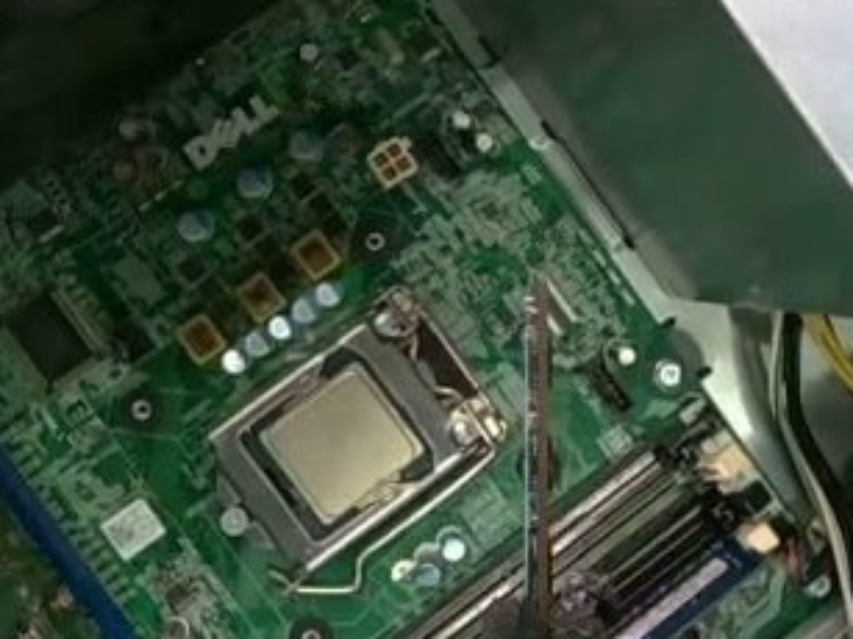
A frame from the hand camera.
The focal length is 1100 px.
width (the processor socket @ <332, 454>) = 4.7 cm
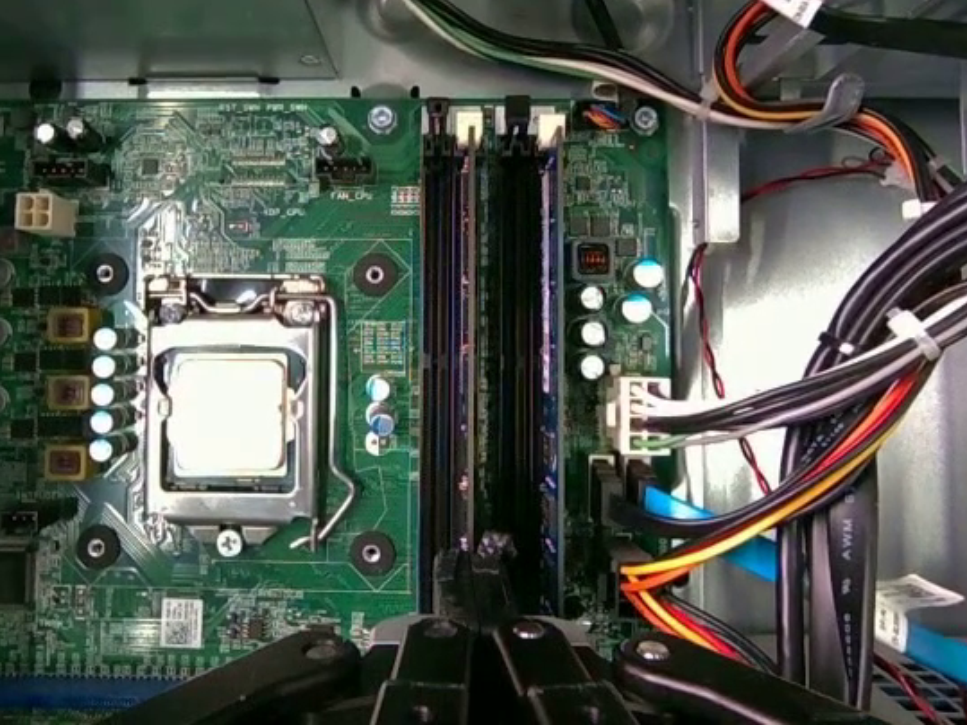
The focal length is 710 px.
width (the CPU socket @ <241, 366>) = 5.0 cm
